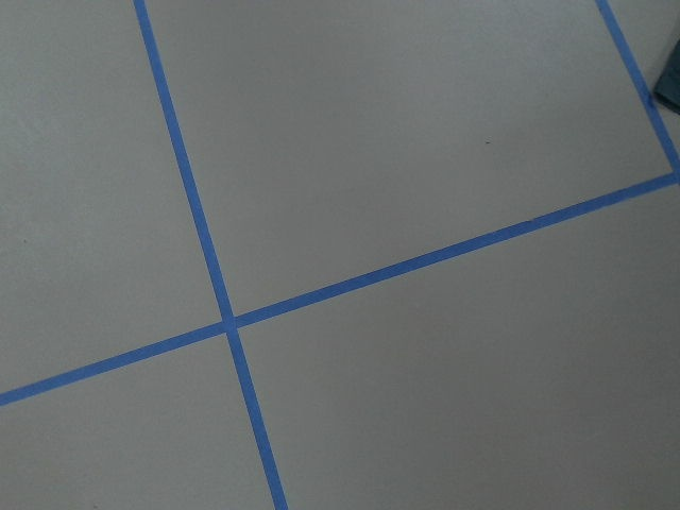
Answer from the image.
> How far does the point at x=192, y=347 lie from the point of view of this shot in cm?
The camera is 41.6 cm from the point at x=192, y=347.
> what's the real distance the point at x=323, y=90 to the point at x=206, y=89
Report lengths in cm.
They're about 10.6 cm apart.
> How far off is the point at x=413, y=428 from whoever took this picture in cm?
Depth: 39.8 cm.
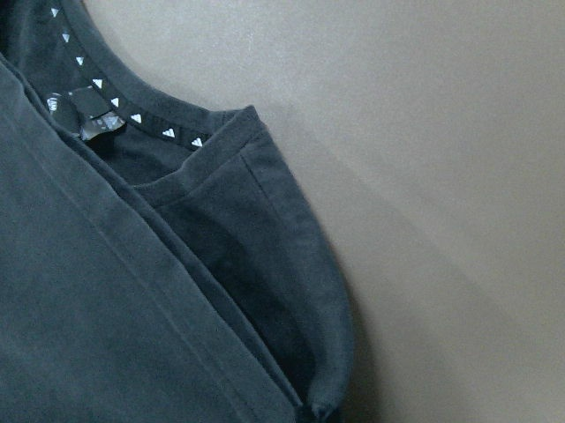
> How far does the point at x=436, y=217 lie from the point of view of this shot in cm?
The camera is 19.1 cm from the point at x=436, y=217.
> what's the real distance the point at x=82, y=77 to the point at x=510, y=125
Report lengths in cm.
They're about 23.3 cm apart.
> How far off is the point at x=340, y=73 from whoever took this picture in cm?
Depth: 21.0 cm.
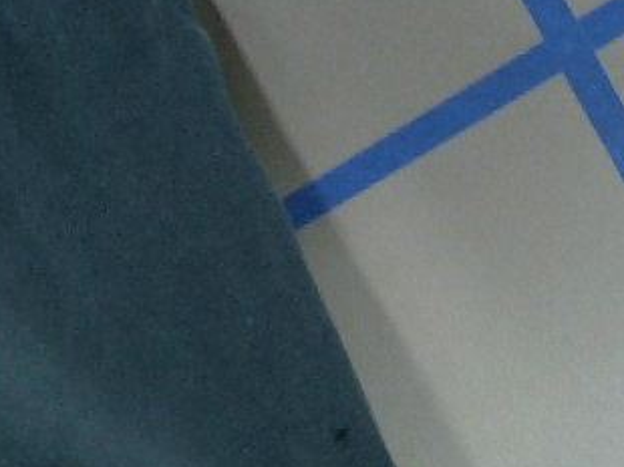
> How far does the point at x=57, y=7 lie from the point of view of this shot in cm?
The camera is 24.0 cm from the point at x=57, y=7.
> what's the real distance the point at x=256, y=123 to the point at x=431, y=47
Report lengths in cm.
They're about 5.4 cm apart.
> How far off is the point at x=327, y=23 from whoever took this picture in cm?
Depth: 25.3 cm.
